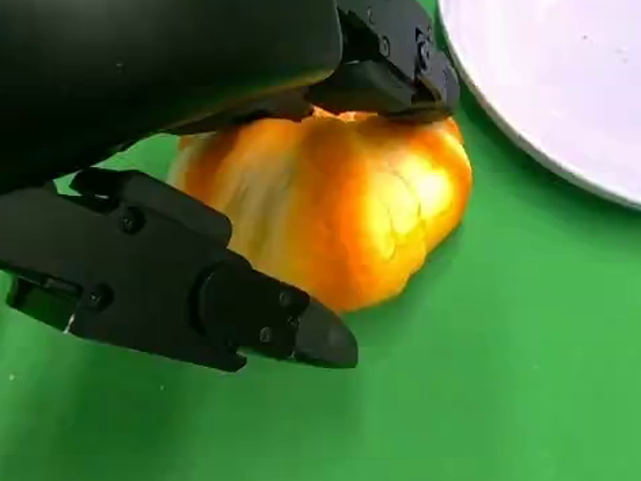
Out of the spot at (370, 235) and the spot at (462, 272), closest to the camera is the spot at (370, 235).
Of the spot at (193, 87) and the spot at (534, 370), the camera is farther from the spot at (534, 370).
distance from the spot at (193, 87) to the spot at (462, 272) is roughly 149 mm
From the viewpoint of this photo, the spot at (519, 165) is 213 mm away.
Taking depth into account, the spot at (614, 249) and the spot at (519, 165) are 49 mm apart.
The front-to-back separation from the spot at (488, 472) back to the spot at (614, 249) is 28 mm.
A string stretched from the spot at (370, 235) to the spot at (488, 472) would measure 91 mm.
